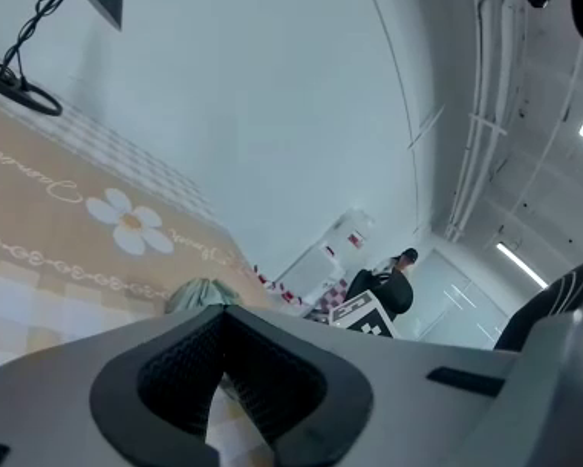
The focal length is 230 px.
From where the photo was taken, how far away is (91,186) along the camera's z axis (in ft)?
1.00

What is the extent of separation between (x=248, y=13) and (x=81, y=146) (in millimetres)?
784

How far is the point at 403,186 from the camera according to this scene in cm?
238.4

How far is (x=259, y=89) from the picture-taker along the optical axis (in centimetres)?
86.3

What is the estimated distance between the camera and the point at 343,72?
1.07m

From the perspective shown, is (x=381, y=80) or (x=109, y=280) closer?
(x=109, y=280)

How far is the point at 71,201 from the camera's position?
24.1cm

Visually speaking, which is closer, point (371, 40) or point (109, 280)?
point (109, 280)

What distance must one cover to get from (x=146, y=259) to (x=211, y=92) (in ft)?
2.43

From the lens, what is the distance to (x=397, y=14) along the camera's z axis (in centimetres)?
103.4

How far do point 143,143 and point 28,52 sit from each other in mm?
534

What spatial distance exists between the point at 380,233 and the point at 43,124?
297.1cm

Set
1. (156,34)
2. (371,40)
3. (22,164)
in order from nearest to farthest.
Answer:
(22,164)
(156,34)
(371,40)

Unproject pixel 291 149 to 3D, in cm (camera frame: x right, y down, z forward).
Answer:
(1.3, -44.3, 118.9)

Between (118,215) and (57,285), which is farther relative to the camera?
(118,215)

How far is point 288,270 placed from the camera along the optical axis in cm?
201.1

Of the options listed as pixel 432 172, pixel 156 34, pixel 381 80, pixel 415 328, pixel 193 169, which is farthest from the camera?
pixel 415 328

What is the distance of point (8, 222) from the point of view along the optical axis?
13.2 cm

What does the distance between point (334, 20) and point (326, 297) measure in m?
2.25

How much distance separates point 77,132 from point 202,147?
0.55 meters

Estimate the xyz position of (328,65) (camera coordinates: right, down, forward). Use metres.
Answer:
(0.230, -0.813, 0.988)

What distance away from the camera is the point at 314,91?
3.406ft

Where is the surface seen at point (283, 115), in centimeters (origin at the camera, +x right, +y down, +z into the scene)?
(-1.5, -56.0, 102.6)
